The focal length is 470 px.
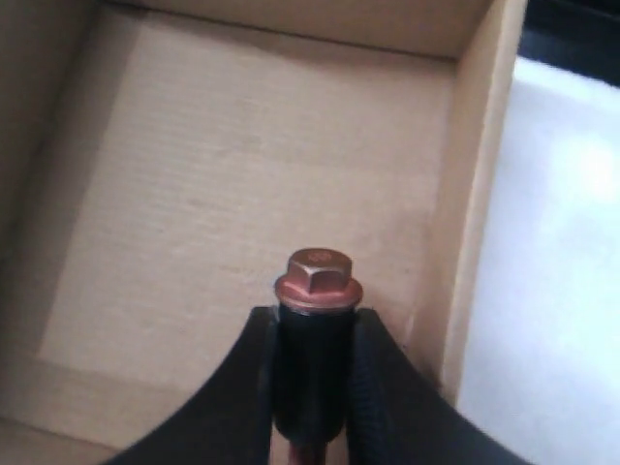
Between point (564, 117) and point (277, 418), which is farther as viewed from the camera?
point (564, 117)

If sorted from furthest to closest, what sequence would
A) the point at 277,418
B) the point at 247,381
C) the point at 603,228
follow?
the point at 603,228 → the point at 277,418 → the point at 247,381

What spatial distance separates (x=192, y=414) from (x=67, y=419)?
0.099m

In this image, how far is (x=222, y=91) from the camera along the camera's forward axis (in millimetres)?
155

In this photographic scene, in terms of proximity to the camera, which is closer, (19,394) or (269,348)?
(269,348)

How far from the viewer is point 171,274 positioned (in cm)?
14.7

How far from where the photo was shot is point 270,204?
0.147 metres

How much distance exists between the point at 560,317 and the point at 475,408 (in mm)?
34

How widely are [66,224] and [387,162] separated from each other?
0.350ft

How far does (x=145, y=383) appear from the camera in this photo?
140 millimetres

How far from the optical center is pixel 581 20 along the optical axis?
0.147 meters

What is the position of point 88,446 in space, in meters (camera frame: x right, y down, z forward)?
(-0.065, 0.067, 0.136)

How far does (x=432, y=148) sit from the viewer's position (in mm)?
141

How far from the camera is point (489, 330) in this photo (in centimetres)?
13.3

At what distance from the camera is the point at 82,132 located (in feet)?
0.528

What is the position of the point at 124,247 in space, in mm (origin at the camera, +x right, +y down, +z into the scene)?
(-62, 11, 152)

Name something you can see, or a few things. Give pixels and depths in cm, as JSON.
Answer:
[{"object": "black cylindrical sleeve", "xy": [313, 384], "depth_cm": 9.9}, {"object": "copper-coloured hex-head bolt", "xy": [319, 277], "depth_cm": 9.6}, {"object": "open brown cardboard box", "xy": [484, 174], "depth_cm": 9.9}]

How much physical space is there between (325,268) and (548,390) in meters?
0.078
